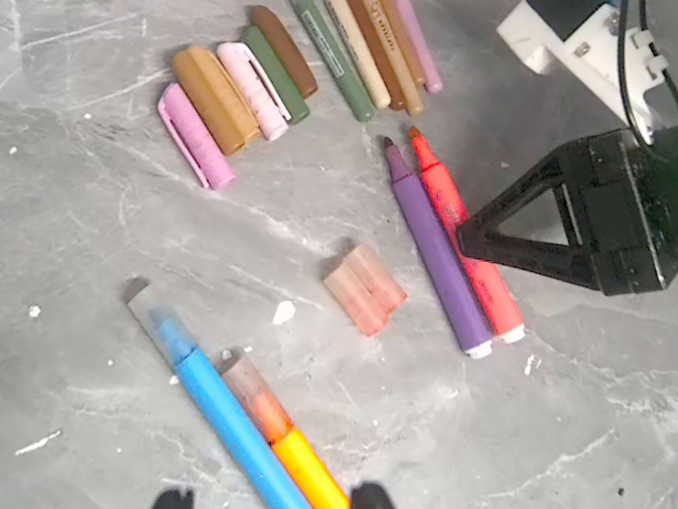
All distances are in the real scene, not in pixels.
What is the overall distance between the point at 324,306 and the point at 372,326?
26mm

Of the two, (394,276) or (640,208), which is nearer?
(640,208)

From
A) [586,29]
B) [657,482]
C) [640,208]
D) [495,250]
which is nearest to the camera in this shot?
[640,208]

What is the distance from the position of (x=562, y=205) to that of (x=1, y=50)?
11.45 inches

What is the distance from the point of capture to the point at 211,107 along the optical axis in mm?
346

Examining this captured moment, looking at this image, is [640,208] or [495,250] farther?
[495,250]

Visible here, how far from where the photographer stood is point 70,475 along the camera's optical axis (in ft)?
0.97

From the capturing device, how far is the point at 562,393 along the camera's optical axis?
41.3cm

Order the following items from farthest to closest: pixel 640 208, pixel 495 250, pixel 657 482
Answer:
pixel 657 482 → pixel 495 250 → pixel 640 208

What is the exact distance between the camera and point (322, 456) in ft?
1.13

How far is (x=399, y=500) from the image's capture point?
1.168 feet

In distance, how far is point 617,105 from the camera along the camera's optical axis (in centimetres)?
32.4

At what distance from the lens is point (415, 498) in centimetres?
36.0

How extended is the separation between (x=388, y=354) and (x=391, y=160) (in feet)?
0.34

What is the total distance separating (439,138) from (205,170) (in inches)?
6.11

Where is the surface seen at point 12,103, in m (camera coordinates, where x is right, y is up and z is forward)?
(-0.164, 0.071, 0.317)

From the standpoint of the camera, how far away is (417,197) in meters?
0.39

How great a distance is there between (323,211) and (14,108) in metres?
0.17

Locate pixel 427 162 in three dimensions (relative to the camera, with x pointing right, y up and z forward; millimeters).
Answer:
(50, 52, 401)

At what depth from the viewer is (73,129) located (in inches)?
12.85

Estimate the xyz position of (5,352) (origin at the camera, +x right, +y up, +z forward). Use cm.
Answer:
(-14.8, -3.9, 29.4)

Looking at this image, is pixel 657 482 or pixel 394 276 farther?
pixel 657 482

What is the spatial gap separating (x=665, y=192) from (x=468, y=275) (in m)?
0.12
